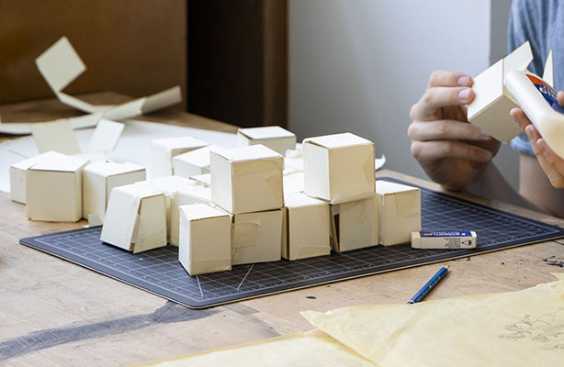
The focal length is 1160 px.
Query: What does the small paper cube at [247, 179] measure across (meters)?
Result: 0.066
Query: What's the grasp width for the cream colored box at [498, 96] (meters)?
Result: 0.050
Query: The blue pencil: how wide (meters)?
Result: 0.007
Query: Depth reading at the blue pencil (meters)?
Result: 1.009
